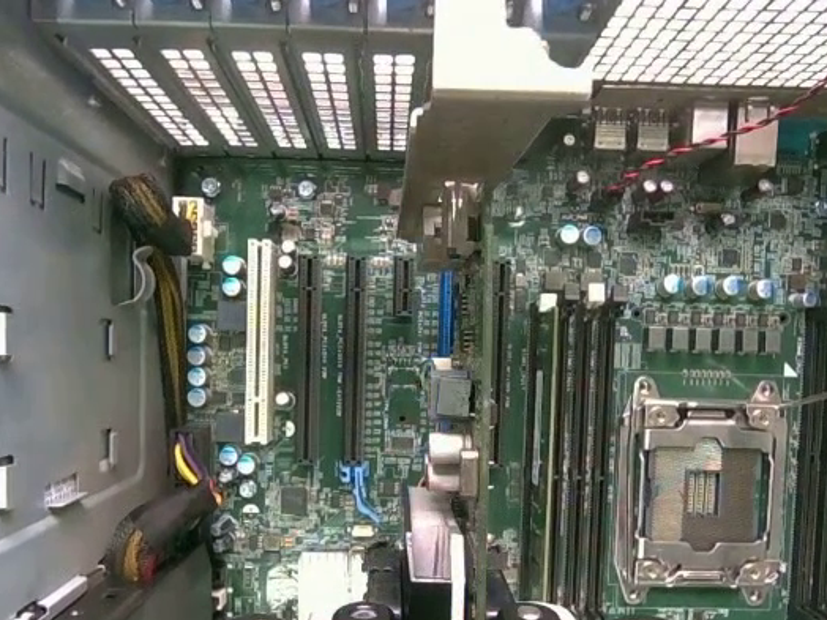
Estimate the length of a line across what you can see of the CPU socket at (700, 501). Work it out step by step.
Physical size ≈ 8.3 cm
Edge pixels: (698, 587), (703, 401)
Size in pixels = √((703 - 698)² + (587 - 401)²) = 186 px
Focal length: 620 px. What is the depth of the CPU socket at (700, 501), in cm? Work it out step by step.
Depth = focal length × physical size / size in pixels = 620 × 8.3 / 186 = 27.7 cm
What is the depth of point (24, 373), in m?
0.164
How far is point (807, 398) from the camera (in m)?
0.255
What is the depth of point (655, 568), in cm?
27.4
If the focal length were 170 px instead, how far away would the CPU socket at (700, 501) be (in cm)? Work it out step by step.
Depth = focal length × physical size / size in pixels = 170 × 8.3 / 186 = 7.6 cm
